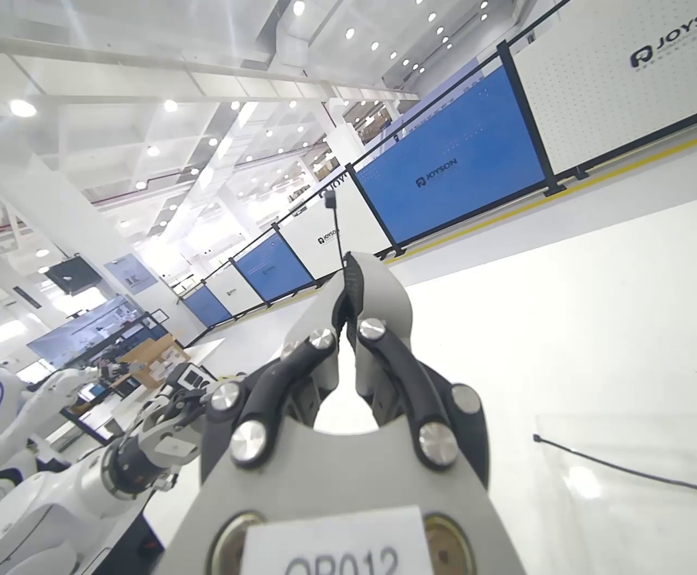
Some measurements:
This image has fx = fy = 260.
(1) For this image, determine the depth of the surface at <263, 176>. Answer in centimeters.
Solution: about 712.3 cm
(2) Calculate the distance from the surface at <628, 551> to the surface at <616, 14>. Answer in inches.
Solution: about 83.8 in
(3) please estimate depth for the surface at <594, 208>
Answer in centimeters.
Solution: about 140.9 cm
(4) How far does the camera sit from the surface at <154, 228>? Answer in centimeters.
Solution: about 663.9 cm
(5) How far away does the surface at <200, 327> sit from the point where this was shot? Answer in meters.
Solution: about 5.210 m
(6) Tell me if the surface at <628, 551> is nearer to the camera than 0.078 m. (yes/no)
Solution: no
